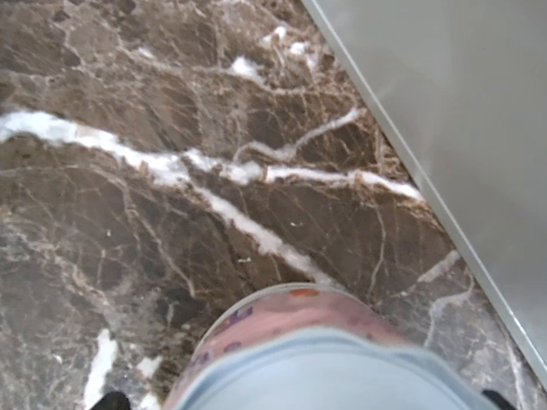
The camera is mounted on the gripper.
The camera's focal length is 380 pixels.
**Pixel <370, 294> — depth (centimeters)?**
The camera is 12.5 cm from pixel <370, 294>.

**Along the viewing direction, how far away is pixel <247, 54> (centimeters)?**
Looks like 12.9 cm.

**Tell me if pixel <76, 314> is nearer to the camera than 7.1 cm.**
no

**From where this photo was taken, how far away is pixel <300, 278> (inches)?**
4.9 in or so.

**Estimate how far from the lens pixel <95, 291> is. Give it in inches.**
Depth: 4.9 in.

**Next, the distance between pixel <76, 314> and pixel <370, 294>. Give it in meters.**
My estimate is 0.092 m.

